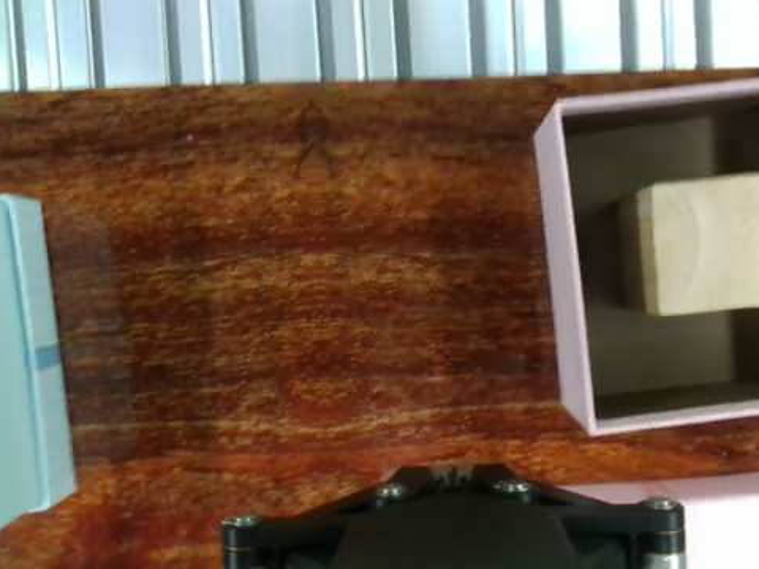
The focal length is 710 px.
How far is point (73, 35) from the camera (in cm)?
37.4
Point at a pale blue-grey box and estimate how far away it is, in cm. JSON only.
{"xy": [11, 364], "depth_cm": 33.3}
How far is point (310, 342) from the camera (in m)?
0.382
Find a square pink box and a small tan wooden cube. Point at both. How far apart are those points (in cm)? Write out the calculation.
Square pink box: at (562, 271), depth ~ 34.4 cm
Small tan wooden cube: at (712, 242), depth ~ 32.5 cm
Gap in the image plane ~ 6.6 cm
Depth gap = 34.4 - 32.5 = 1.9 cm
Total distance = sqrt(gap in the image plane**2 + depth gap**2) = sqrt(6.6**2 + 1.9**2) = 6.9 cm
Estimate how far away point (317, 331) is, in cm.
38.2
